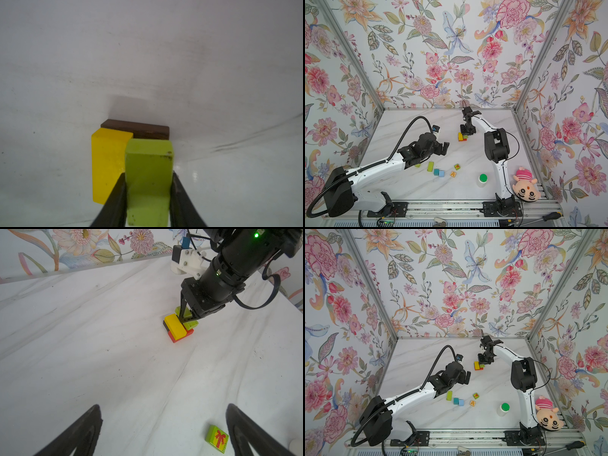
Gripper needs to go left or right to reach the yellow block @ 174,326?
right
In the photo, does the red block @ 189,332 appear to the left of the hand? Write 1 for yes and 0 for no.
0
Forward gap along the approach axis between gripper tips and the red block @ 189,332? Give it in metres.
0.238 meters
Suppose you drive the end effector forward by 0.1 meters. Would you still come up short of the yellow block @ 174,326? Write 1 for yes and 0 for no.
1
